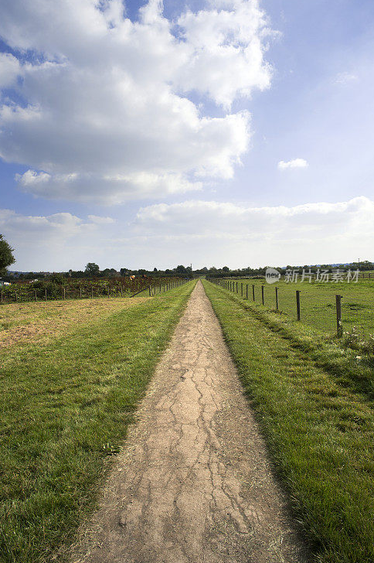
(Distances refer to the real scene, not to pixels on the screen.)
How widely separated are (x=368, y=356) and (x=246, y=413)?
12.0 ft

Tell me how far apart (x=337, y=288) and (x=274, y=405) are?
1349 inches

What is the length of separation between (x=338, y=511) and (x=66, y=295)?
3555 centimetres

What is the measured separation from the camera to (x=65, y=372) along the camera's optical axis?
651 centimetres

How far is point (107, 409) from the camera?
446 centimetres

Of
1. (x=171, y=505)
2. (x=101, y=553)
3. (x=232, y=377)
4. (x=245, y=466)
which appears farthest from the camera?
(x=232, y=377)

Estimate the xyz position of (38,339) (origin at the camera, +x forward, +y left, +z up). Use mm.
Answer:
(10481, 6028, -2361)

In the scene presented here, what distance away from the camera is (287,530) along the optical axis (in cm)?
233

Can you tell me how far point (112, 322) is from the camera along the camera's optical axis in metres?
13.2

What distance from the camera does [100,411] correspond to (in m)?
4.34

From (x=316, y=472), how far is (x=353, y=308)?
16526mm

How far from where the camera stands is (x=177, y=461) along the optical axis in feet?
10.7

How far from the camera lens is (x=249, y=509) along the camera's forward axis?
256 centimetres

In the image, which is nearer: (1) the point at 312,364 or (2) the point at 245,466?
(2) the point at 245,466

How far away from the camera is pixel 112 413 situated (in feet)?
14.2

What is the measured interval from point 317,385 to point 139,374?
146 inches

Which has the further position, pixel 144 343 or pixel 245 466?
pixel 144 343

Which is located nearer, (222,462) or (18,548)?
(18,548)

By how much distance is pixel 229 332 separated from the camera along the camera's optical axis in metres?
9.60

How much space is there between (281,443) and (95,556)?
7.69ft

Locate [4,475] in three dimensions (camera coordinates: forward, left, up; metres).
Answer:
(3.02, 2.12, -2.26)

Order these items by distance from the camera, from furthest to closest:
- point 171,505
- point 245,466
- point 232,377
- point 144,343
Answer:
point 144,343
point 232,377
point 245,466
point 171,505

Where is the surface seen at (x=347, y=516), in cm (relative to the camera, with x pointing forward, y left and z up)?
(233, -138, -204)
